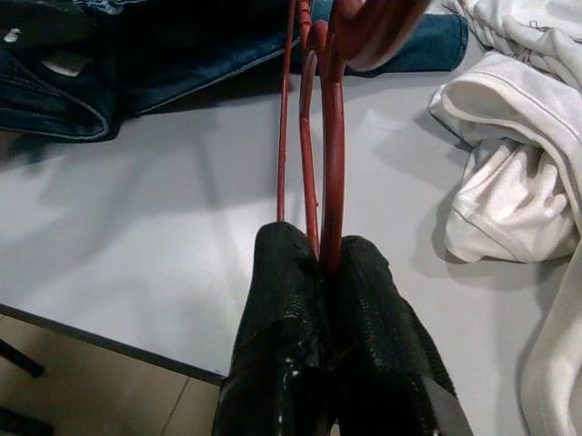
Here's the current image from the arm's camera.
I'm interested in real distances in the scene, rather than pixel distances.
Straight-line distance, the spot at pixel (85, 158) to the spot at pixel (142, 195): 56 mm.
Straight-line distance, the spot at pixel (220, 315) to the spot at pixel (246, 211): 66 mm.
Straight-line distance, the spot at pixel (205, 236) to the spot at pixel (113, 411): 810 mm.
